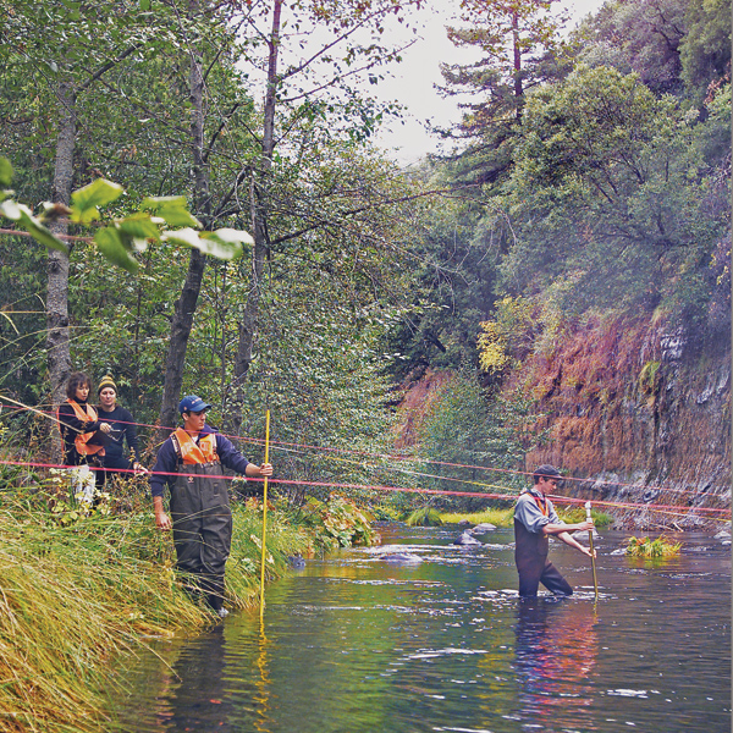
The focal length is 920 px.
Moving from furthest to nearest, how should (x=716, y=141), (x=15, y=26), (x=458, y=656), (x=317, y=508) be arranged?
(x=716, y=141) → (x=317, y=508) → (x=15, y=26) → (x=458, y=656)

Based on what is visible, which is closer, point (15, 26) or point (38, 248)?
point (15, 26)

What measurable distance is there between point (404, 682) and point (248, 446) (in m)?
7.78

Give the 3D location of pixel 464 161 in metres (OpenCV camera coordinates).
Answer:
(4.15, -8.64, 38.88)

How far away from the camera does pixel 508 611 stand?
932 cm

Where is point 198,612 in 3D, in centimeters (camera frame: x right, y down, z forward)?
(-142, 208, 777)

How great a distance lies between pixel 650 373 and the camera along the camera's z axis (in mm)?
27516

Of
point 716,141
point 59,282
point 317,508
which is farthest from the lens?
point 716,141

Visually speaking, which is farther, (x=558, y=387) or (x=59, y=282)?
(x=558, y=387)

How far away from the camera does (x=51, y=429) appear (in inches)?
327

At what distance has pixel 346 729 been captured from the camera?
4781 millimetres

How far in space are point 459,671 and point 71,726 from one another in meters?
2.81

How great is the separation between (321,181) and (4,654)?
28.8ft

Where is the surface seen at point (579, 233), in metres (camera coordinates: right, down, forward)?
(6.13, -3.81, 26.48)

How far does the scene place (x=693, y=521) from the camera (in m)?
23.6

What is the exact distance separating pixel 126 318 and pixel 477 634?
9531mm

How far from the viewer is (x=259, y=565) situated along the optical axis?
1055 cm

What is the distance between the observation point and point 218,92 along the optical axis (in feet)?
42.6

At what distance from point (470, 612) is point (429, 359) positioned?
3360 centimetres

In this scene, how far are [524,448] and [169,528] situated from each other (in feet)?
89.4

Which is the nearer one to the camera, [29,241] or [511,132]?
[29,241]

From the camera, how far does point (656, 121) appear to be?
79.3 ft

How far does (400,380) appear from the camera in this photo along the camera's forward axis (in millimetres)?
46344
